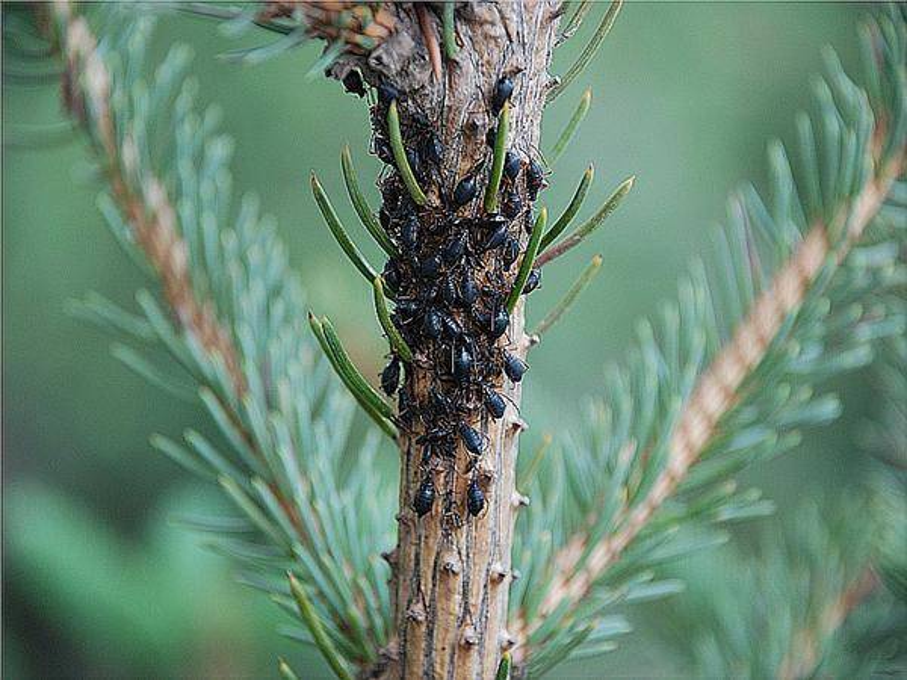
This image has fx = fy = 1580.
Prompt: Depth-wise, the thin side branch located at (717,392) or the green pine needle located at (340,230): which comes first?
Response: The green pine needle.

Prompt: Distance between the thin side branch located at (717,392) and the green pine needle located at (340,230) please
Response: Approximately 7.5 cm.

